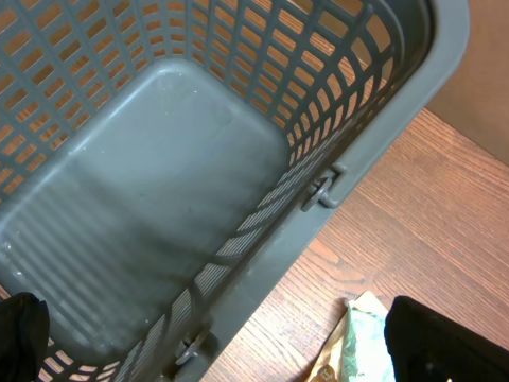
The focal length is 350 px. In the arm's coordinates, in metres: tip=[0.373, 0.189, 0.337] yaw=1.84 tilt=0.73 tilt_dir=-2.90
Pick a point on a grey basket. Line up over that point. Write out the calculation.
Grey basket: at (156, 213)
Spot straight below the gripper: (203, 304)
Error right in the picture ≈ -0.056 m
Error up in the picture ≈ 0.094 m
Picture right, in the arm's axes = (cos(yaw), sin(yaw)) = (cos(1.84), sin(1.84)) = (-0.266, 0.964)
Picture up, in the arm's axes = (-sin(yaw), cos(yaw)) = (-0.964, -0.266)
Move = error right × picture right + error up × picture up = -0.056 × (-0.266, 0.964) + 0.094 × (-0.964, -0.266) = (-0.076, -0.079) m
Goal = tip + move = (0.373, 0.189) + (-0.076, -0.079) = (0.297, 0.110) m
Distance to move = √((-0.076)² + (-0.079)²) = 0.110 m
Lined up to begin with (within 0.02 m)? 0.110 ≥ 0.02, so no
